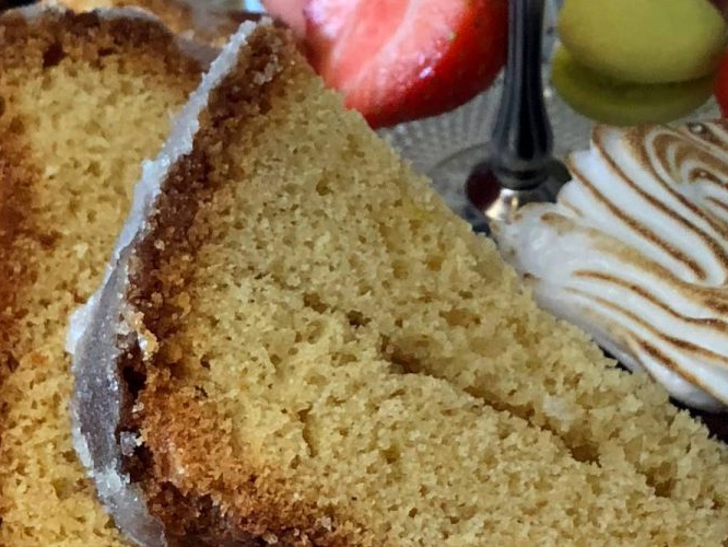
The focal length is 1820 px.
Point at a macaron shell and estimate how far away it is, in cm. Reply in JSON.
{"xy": [624, 95], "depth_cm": 28.0}
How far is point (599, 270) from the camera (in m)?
0.22
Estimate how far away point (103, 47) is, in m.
0.23
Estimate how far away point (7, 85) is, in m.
0.22
